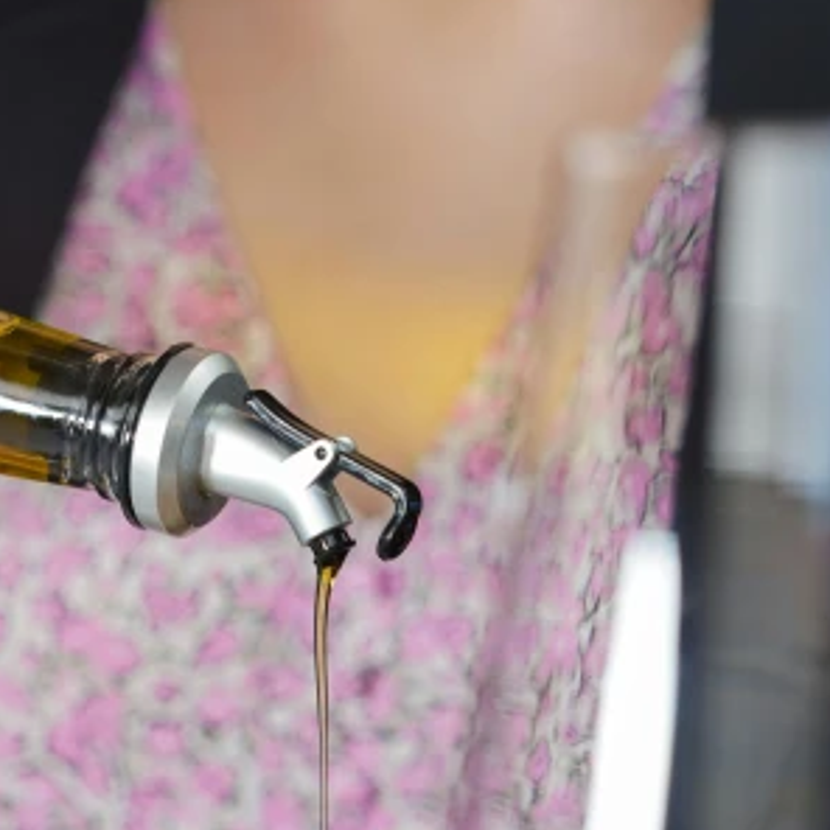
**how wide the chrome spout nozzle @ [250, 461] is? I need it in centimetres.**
3.2

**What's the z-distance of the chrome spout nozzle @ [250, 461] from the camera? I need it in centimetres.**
76.4

